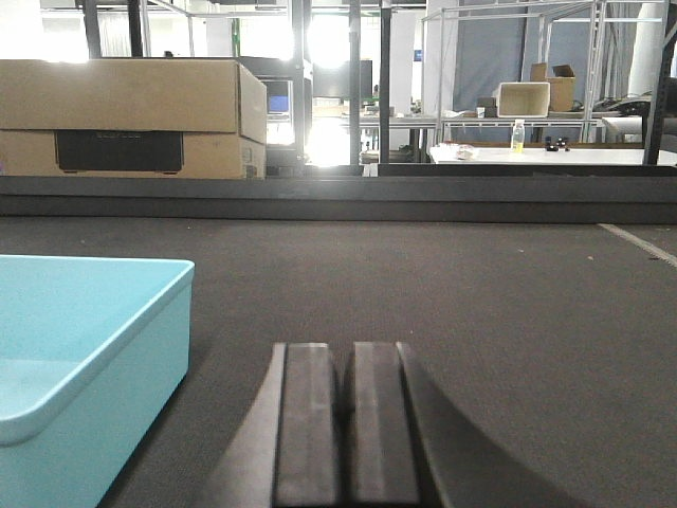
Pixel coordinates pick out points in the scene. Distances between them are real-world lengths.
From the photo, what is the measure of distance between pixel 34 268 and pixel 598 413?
489mm

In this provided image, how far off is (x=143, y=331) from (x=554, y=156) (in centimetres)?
236.9

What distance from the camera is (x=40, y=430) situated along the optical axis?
0.255 metres

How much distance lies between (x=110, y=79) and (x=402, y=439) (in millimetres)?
1081

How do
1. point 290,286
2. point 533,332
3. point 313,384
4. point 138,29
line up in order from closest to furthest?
point 313,384, point 533,332, point 290,286, point 138,29

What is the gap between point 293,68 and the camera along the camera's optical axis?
171.9cm

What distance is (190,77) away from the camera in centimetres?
100.2

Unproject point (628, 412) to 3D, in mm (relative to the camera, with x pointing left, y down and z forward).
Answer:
(-227, 135, 406)

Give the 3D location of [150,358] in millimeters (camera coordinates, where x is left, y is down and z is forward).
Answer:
(133, 86, 378)

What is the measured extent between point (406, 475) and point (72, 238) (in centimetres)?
93.5

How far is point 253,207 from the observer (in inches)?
40.39

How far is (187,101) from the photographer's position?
39.83 inches

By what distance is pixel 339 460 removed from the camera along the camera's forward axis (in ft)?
0.258

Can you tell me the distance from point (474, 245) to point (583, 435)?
1.633 feet

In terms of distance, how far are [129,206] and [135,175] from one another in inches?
2.55

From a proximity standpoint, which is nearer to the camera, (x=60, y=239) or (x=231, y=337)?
(x=231, y=337)

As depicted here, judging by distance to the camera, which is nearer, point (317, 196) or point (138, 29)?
point (317, 196)

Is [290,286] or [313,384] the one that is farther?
[290,286]

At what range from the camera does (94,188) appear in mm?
1029

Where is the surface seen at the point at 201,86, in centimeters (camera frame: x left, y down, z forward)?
(25.8, -29.3, 100.4)

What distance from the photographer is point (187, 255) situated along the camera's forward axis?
80.1cm

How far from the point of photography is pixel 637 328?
54.8 centimetres

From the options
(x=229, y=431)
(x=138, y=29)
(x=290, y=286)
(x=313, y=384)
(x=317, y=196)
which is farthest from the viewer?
(x=138, y=29)
